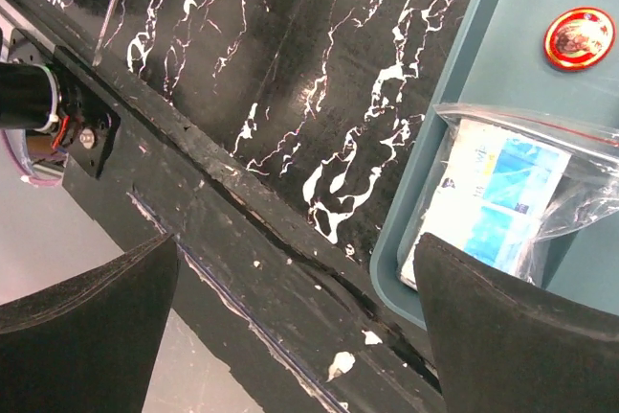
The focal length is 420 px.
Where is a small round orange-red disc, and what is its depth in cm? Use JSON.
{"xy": [579, 36], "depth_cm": 17.7}
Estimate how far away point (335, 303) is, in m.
0.266
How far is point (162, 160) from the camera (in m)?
0.335
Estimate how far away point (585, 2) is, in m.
0.177
